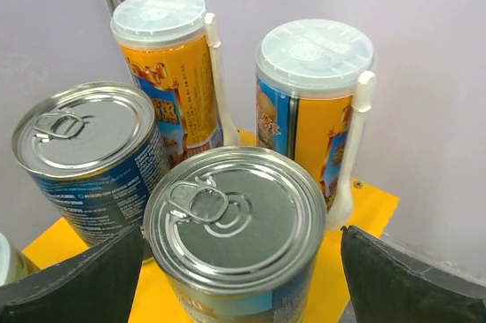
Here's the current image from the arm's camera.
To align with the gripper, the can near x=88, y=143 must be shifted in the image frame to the right.
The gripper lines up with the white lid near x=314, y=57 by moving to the right.
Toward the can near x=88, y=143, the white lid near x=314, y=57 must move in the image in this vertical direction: down.
